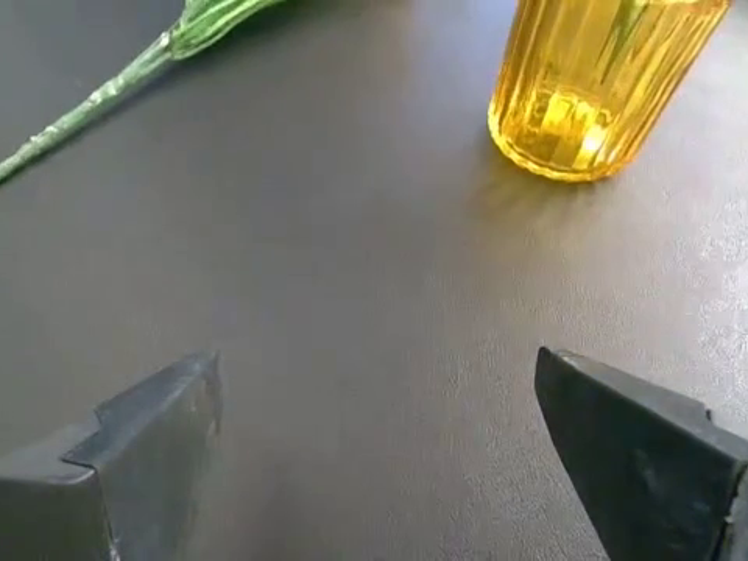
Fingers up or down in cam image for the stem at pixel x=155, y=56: up
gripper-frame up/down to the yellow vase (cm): up: 6.7
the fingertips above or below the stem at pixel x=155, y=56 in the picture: below
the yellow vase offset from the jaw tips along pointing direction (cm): 7.3
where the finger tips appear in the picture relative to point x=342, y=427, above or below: above
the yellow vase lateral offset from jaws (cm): right: 6.7
